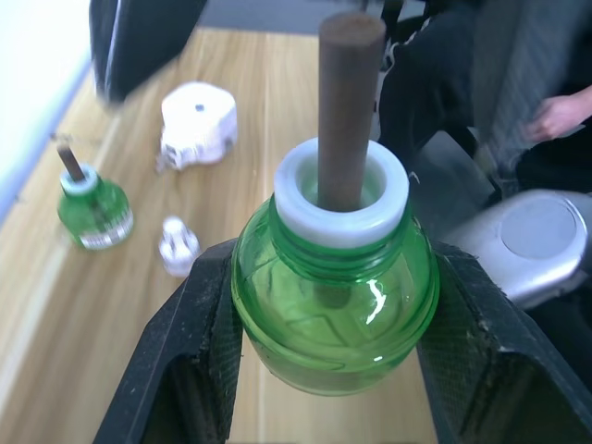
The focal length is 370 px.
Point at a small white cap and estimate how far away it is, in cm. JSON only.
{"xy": [178, 246], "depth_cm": 24.8}
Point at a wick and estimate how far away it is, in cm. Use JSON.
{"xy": [349, 102], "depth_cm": 5.3}
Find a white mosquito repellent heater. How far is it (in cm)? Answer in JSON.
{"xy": [197, 122], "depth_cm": 29.8}
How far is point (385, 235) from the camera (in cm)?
6.1
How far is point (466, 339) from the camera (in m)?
0.064
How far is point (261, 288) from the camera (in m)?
0.069
